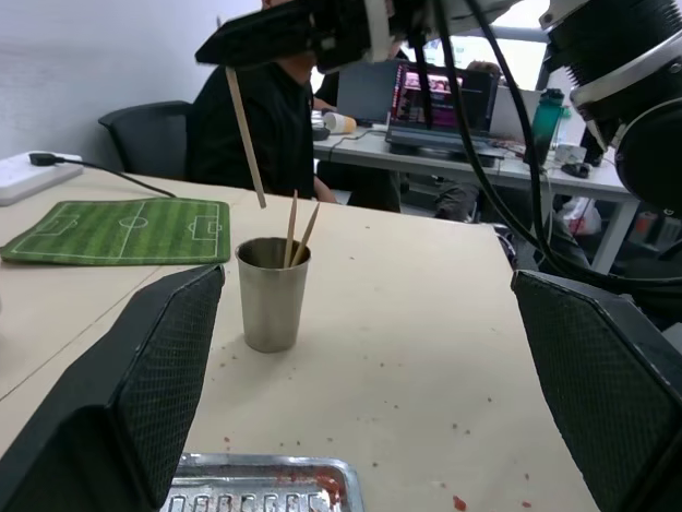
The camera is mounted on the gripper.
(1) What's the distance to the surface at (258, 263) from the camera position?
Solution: Somewhere near 37.8 cm.
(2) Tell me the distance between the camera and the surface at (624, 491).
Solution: It's about 6.6 cm away.
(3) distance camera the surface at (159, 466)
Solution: I'd say 6.8 cm.
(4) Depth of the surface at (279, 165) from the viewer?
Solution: 88.9 cm from the camera.
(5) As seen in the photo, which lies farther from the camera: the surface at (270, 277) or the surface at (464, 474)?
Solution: Looks like the surface at (270, 277).
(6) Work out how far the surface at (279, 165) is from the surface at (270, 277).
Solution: Roughly 59.6 cm in a straight line.
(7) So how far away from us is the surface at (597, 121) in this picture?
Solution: Roughly 27.4 cm from the viewpoint.
